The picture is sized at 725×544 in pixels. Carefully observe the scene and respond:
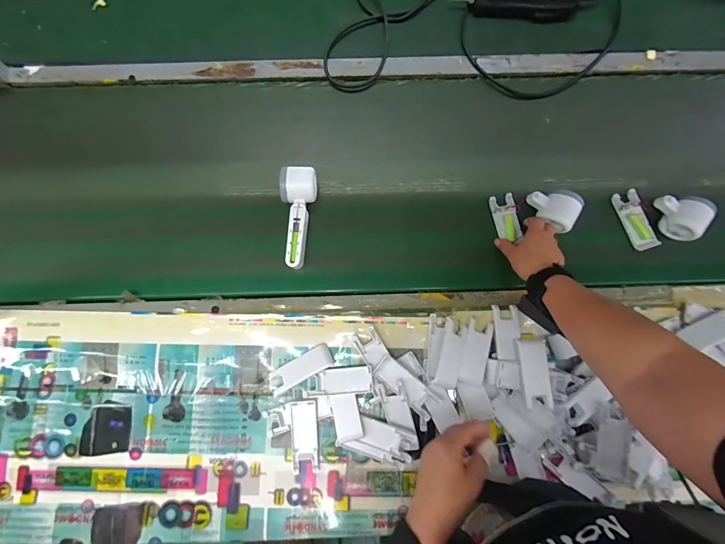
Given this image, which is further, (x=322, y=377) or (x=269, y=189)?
(x=269, y=189)

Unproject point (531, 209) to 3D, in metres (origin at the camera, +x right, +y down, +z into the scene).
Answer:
(0.289, -0.106, 0.584)

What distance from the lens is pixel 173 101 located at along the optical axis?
0.631m

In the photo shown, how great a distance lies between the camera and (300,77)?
644 mm

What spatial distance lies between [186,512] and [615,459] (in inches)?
24.82

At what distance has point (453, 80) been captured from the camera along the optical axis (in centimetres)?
64.2

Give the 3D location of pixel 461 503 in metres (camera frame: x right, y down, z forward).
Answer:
(0.104, 0.243, 0.361)

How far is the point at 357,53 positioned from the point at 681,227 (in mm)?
635

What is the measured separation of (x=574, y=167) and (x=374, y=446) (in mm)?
592

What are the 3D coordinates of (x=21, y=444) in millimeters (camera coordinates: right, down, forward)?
(-518, 261, 522)

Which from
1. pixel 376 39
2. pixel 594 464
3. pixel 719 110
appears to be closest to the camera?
pixel 594 464

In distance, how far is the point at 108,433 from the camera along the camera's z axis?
52.9 centimetres

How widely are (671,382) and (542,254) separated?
24.7 centimetres

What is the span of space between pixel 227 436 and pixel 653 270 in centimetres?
76.5

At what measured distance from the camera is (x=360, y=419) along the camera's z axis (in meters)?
0.509

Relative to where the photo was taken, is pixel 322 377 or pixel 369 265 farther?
pixel 369 265

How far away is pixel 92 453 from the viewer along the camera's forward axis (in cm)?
52.3

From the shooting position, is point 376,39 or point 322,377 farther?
point 376,39

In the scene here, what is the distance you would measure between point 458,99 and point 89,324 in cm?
74.4

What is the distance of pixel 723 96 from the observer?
72.5cm

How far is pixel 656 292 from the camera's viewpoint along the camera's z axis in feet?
1.886

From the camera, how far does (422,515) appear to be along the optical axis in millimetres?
355

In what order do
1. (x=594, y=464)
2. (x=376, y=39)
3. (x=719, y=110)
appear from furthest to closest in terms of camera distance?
(x=719, y=110)
(x=376, y=39)
(x=594, y=464)
